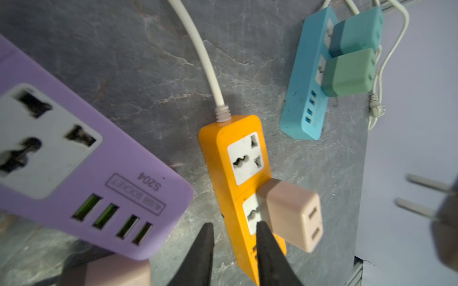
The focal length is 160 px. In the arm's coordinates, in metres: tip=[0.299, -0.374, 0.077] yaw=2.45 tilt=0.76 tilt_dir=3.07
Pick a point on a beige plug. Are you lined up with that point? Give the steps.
Beige plug: pixel (290, 212)
Where the gripper would land, going straight down: (188, 199)
Error right in the image ≈ 0.051 m
Error up in the image ≈ -0.001 m
Image right, in the arm's axes = (cos(yaw), sin(yaw)) = (cos(2.45), sin(2.45)) = (-0.770, 0.638)
Image up, in the arm's axes = (-sin(yaw), cos(yaw)) = (-0.638, -0.770)
Move = error right · image right + error up · image up = 0.051 · (-0.770, 0.638) + (-0.001) · (-0.638, -0.770) = (-0.039, 0.033) m
Goal = tip + move = (0.299, -0.374) + (-0.039, 0.033) = (0.260, -0.341) m
Length of the move = √((-0.039)² + 0.033²) = 0.051 m
Lined up (within 0.02 m)? 0.051 ≥ 0.02, so no
